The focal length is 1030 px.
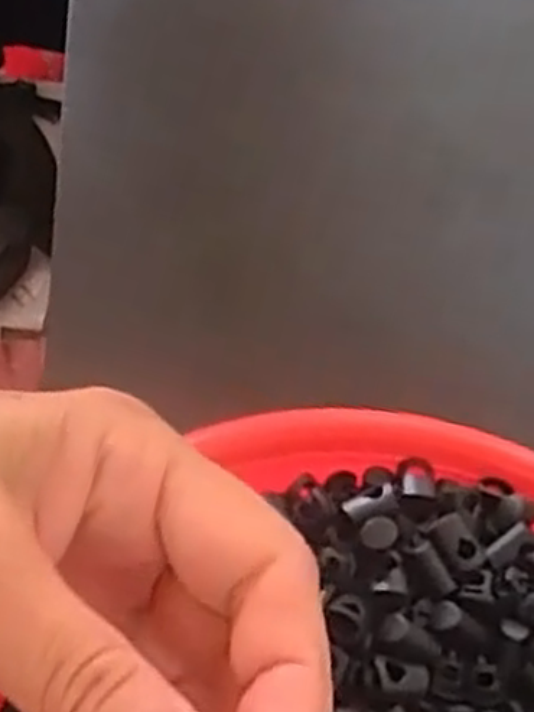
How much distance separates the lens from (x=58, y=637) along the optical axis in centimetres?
17.3

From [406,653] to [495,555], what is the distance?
0.122 ft

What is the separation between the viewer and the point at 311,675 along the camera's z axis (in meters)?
0.18

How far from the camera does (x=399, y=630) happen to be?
0.27m

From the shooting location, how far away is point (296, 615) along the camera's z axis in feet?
0.60

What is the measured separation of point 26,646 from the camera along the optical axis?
0.17m

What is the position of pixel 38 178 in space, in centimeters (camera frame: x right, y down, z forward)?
(-17.0, -13.1, 74.1)

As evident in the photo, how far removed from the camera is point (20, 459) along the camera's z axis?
0.627ft

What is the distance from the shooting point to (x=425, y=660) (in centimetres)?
27.6

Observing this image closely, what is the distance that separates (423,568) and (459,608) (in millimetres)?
13

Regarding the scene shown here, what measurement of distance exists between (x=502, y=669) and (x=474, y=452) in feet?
0.19

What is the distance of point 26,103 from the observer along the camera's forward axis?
75.3 centimetres

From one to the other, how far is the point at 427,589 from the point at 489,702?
30 mm

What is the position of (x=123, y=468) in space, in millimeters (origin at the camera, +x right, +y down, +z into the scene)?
(-27, 21, 194)

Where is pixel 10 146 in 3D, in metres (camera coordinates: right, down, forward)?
(-0.192, -0.156, 0.744)

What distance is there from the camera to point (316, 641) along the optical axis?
0.18m

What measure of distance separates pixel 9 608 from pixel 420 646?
0.14 meters
